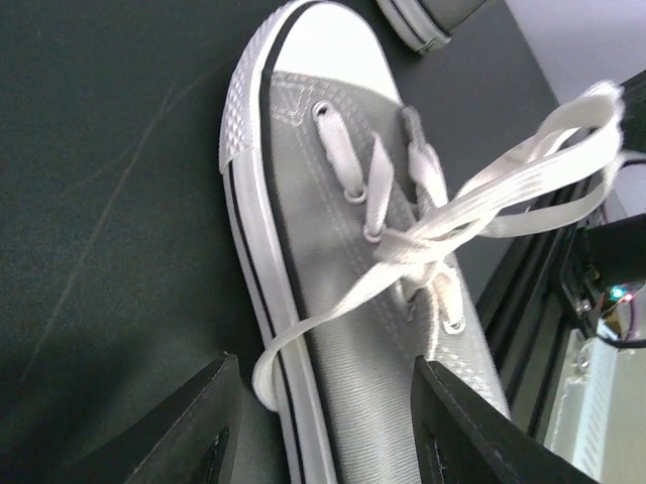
Prompt: Which is nearest the camera out of the spot at (603, 45) and the spot at (143, 155)?
Response: Comparing the spot at (603, 45) with the spot at (143, 155), the nearer to the camera is the spot at (143, 155).

Prompt: Work out how far the spot at (371, 365) is from the camera's viewpoint. I need it in mm.
Response: The spot at (371, 365) has a depth from the camera of 130 millimetres.

Prompt: Out of the spot at (214, 148) and the spot at (425, 321), which one is the farther away?
Response: Of the spot at (214, 148) and the spot at (425, 321), the one sitting further away is the spot at (214, 148).

Prompt: closer to camera: the spot at (71, 212) or the spot at (331, 237)?
Response: Between the spot at (71, 212) and the spot at (331, 237), the one more in the foreground is the spot at (71, 212).

Prompt: Could you work out the distance between the spot at (371, 365) and the spot at (71, 212) in mm?
Response: The distance separating the spot at (371, 365) and the spot at (71, 212) is roughly 105 millimetres.

